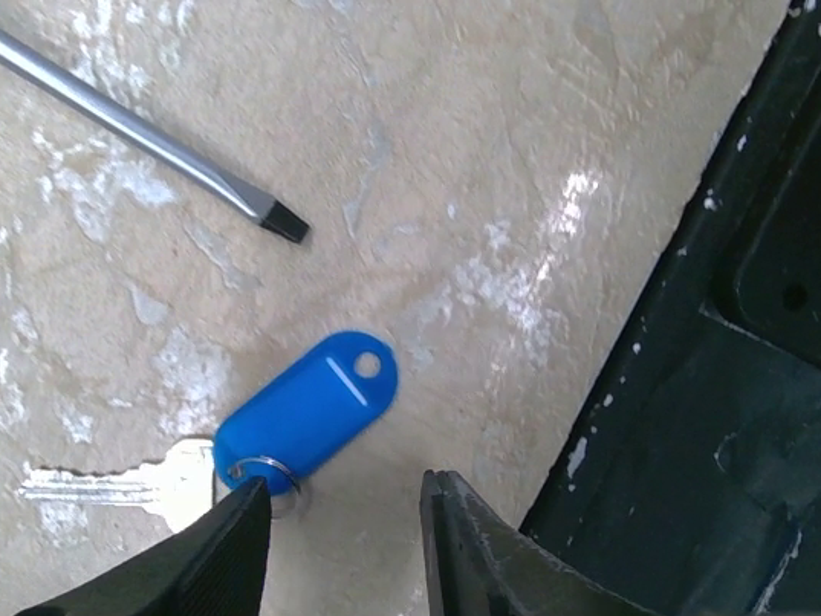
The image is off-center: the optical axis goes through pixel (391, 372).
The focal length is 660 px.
What are the coordinates, in m, of the glossy blue plastic tag in a camera-centered frame with axes x forward, y left, z up? -> (0.150, 0.013, -0.004)
In the camera's frame, with x forward, y left, z up, what is the (x, y, z) position of the small silver key in m? -> (0.155, 0.052, -0.027)
